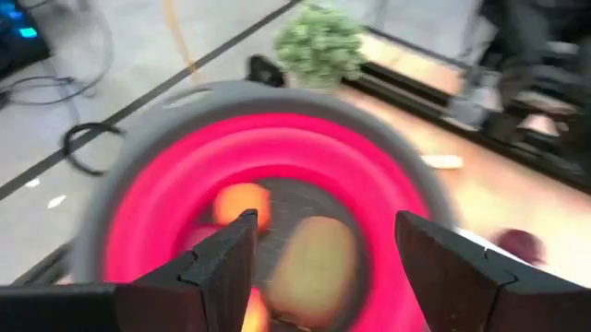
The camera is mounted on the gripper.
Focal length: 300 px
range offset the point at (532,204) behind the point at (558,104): 0.140 meters.
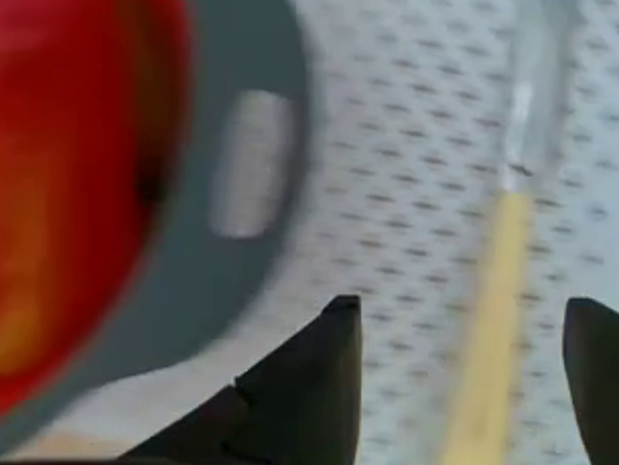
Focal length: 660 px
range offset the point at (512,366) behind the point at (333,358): 0.121 meters.
